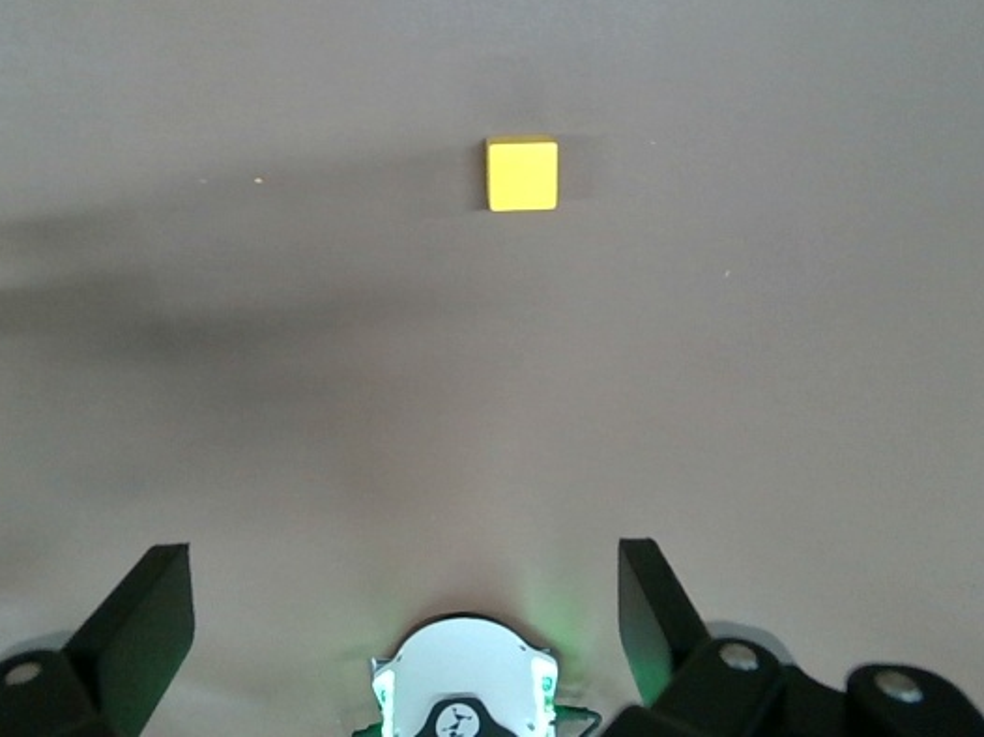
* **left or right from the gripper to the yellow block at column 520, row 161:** Right
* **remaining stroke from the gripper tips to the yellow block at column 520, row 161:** 38.0 centimetres
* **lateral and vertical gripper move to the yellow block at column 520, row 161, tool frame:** 6.4 centimetres right, 11.1 centimetres up
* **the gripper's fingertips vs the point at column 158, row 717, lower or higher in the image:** Higher
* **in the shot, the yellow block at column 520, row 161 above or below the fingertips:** Above
